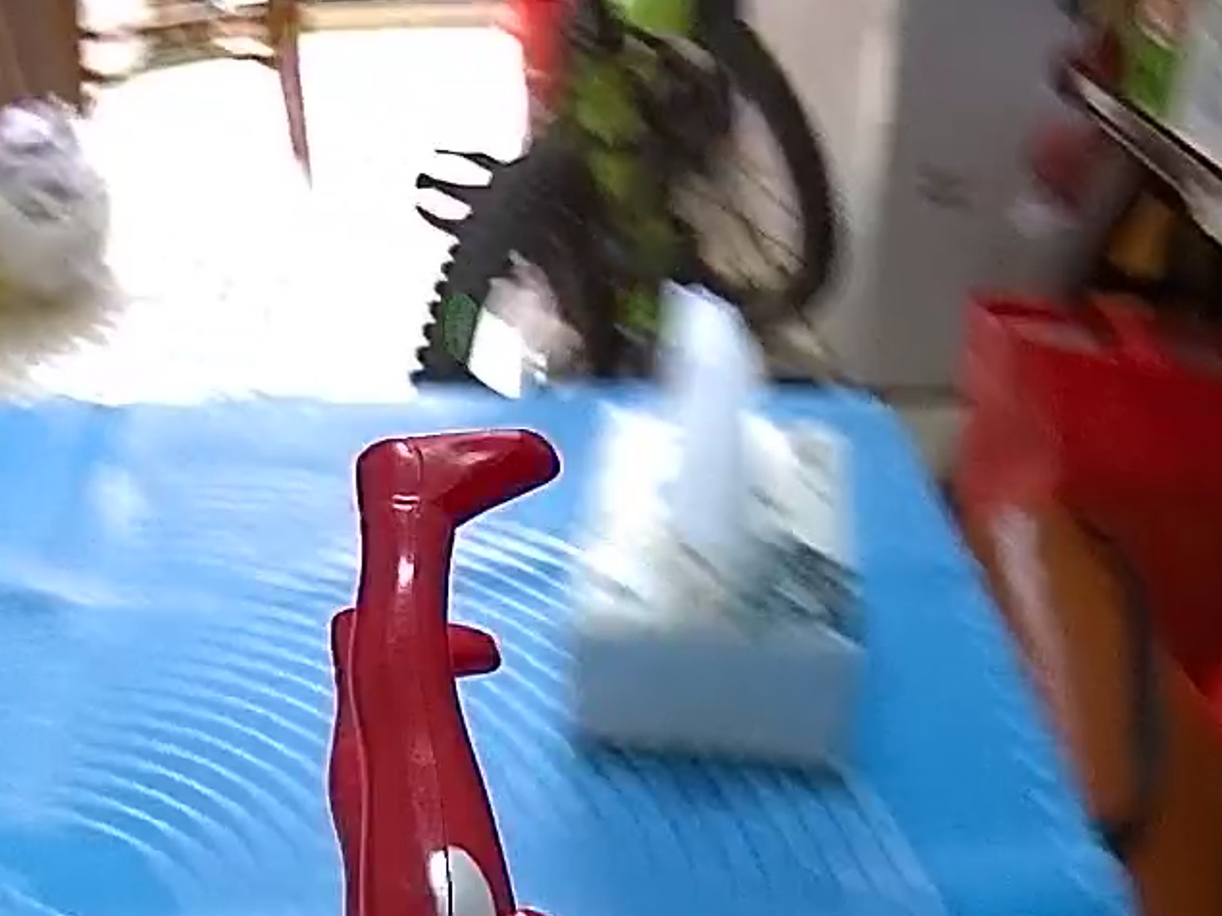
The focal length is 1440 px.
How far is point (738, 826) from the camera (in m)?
0.426
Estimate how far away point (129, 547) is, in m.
0.551
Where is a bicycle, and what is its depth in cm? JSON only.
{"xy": [670, 158], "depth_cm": 102.6}
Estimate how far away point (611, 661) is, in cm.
43.5
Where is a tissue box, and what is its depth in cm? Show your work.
Location: (682, 661)
Edges: (575, 579), (857, 594)
Size in pixels = √((857 − 575)² + (594 − 579)²) = 282 px
Actual size ≈ 8.7 cm
Depth = focal length × actual size ÷ size in pixels = 1440 × 8.7 ÷ 282 = 44.4 cm
